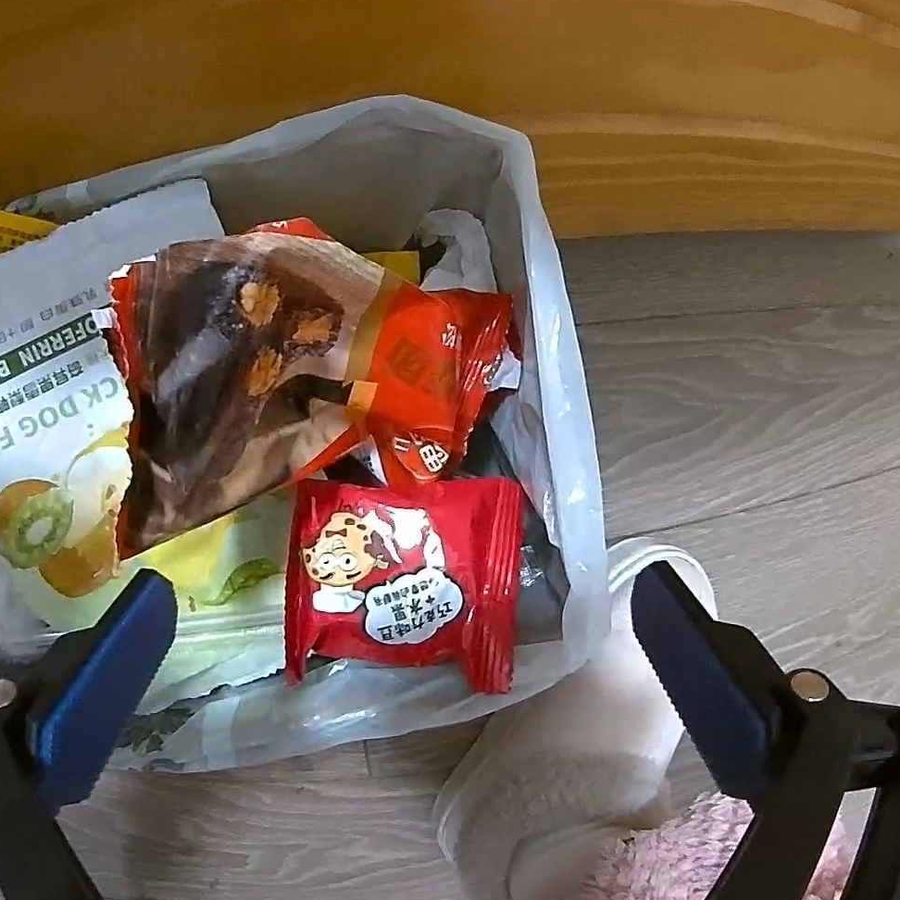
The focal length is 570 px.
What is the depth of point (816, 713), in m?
0.06
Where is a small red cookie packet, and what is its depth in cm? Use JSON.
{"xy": [406, 578], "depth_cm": 16.1}
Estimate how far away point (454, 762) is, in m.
0.32
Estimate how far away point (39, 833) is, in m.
0.04
